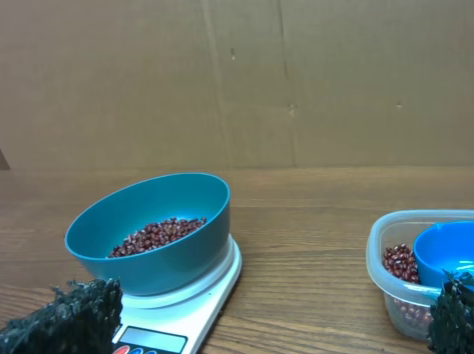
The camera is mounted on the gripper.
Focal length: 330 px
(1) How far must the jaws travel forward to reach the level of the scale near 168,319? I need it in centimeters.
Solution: About 15.1 cm along the axis.
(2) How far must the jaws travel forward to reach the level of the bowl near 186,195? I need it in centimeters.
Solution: About 30.1 cm along the axis.
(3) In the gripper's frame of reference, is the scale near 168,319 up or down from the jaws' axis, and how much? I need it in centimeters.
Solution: Move 17.9 cm down.
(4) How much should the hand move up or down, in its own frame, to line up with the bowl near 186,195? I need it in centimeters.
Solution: Go 12.3 cm down.
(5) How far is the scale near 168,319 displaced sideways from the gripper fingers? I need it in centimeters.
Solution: 10.7 cm left, approximately.
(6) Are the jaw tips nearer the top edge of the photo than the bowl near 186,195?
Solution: No.
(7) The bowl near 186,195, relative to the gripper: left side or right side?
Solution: Confirmed: left.
